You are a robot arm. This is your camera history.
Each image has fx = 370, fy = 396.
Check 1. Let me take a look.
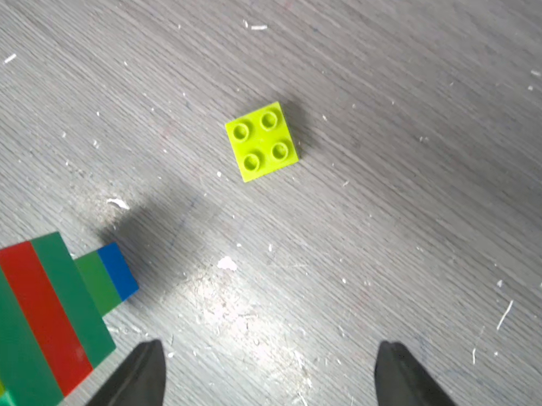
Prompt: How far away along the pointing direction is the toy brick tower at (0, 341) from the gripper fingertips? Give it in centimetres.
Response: 2.6 centimetres

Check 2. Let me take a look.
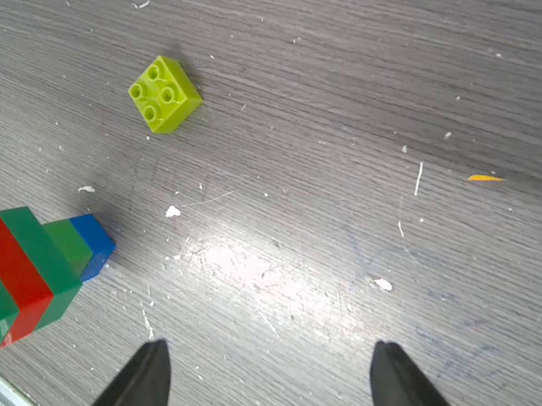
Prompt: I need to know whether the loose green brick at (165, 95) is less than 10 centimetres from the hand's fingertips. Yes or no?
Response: no

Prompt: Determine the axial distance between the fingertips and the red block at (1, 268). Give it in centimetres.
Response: 8.4 centimetres

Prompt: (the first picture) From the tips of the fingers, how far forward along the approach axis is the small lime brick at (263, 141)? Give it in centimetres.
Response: 11.3 centimetres

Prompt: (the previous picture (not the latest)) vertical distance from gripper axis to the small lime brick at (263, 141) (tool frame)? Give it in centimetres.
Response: 0.6 centimetres up

